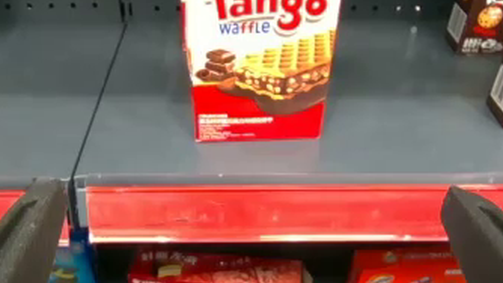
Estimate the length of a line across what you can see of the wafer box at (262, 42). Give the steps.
Actual size ~ 9.8 cm
Edge pixels: (184, 42), (335, 42)
Apparent size = 335 - 184 = 151 px
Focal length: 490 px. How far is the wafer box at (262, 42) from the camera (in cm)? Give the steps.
Depth = focal length * actual size / apparent size = 490 * 9.8 / 151 = 31.8 cm
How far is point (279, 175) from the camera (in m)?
0.332
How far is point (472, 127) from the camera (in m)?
0.378
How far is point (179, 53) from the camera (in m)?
0.491
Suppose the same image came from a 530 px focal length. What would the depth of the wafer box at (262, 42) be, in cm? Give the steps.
Depth = focal length * actual size / apparent size = 530 * 9.8 / 151 = 34.4 cm
